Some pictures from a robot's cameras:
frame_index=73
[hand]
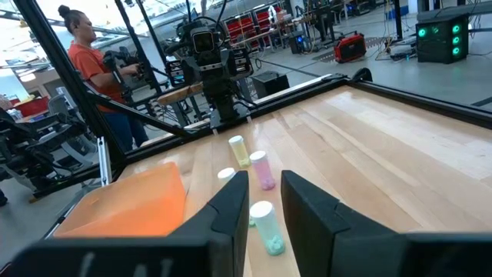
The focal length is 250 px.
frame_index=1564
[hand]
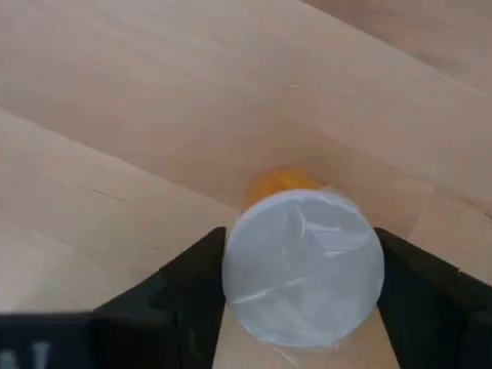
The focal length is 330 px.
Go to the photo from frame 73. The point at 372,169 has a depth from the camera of 14 inches.
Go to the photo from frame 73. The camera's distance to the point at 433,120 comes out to 17 inches.
